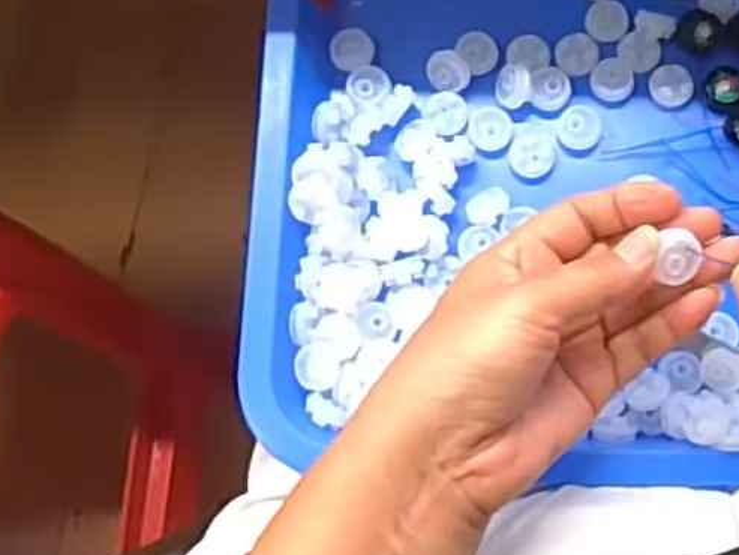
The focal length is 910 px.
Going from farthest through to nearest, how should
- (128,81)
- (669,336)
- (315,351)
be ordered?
(128,81) → (315,351) → (669,336)

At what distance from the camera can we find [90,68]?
1259 millimetres

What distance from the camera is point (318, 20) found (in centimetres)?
45.2

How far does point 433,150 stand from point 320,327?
0.099 meters

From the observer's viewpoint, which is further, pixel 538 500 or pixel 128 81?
pixel 128 81

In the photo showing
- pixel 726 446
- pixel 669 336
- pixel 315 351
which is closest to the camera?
pixel 669 336

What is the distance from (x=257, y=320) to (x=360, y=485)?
0.128 m

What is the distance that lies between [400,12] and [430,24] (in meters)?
0.017

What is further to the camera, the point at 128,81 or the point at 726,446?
the point at 128,81

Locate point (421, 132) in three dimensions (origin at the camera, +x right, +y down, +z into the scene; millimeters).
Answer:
(27, -69, 436)

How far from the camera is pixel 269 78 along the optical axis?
428mm

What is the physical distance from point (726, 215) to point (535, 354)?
17.3cm

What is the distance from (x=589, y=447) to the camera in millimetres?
380

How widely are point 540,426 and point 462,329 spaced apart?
4.9 centimetres

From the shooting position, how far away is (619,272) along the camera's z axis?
307mm

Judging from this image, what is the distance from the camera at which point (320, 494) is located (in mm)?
300

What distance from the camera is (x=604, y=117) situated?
0.433 m

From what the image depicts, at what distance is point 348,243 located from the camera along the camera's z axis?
41.7 cm

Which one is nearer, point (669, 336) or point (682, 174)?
point (669, 336)

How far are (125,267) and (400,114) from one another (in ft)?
2.453

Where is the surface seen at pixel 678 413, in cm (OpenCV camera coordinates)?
(13.6, 6.0, 38.0)

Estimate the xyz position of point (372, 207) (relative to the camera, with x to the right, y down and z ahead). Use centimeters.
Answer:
(0.4, -3.3, 43.2)

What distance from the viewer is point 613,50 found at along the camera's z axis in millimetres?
436
